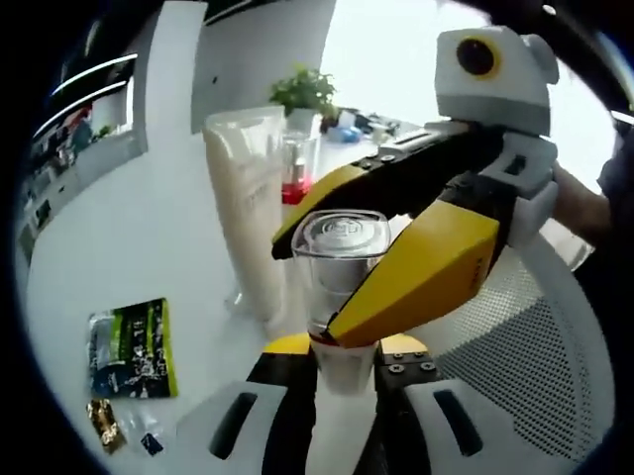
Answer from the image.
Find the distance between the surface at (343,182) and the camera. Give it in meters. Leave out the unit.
0.080
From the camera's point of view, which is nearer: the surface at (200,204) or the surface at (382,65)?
surface at (200,204)
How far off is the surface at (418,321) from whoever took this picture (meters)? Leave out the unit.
0.047
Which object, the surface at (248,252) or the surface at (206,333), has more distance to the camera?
surface at (206,333)
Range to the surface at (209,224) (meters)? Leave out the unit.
0.296
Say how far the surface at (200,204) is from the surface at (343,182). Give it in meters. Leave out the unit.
0.370
